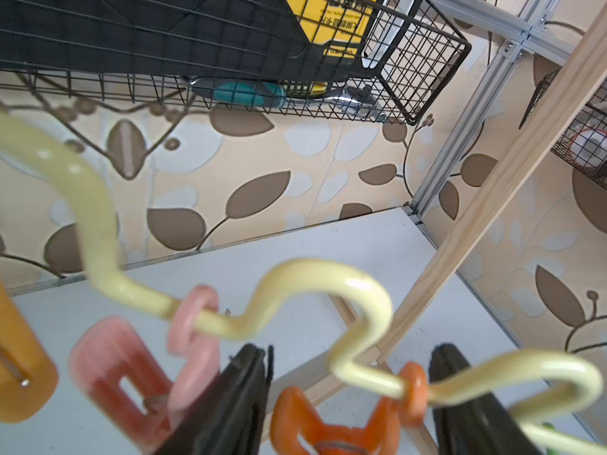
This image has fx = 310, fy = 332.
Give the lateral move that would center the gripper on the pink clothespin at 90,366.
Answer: My estimate is 7.4 cm to the left.
